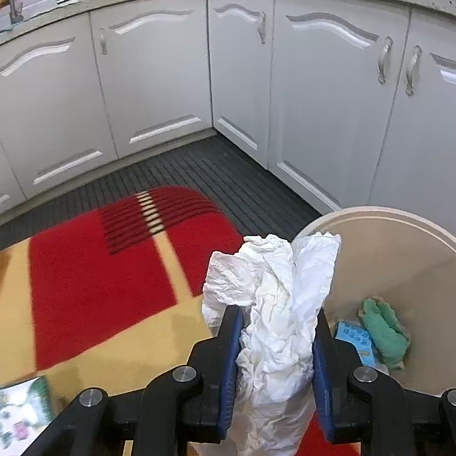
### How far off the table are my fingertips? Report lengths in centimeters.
6.9

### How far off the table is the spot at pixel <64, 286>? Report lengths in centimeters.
0.0

